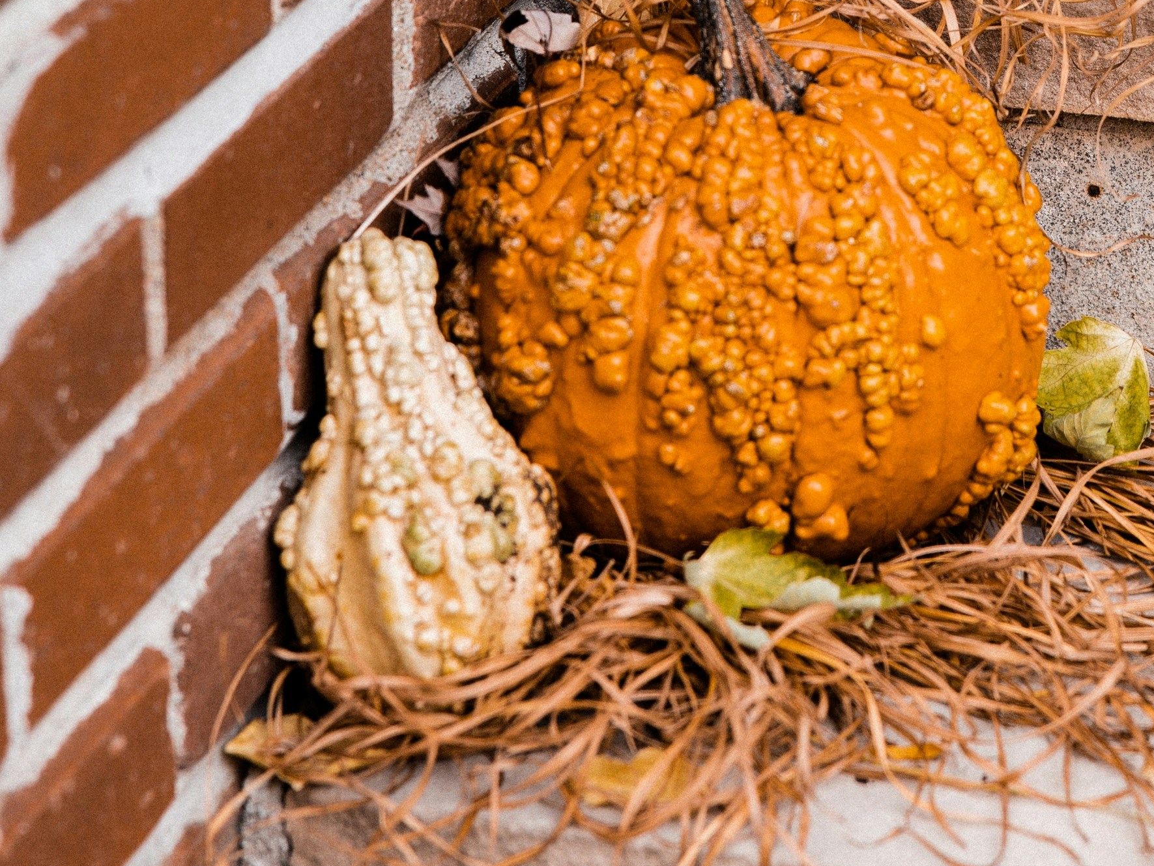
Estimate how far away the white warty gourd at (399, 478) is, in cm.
246.1
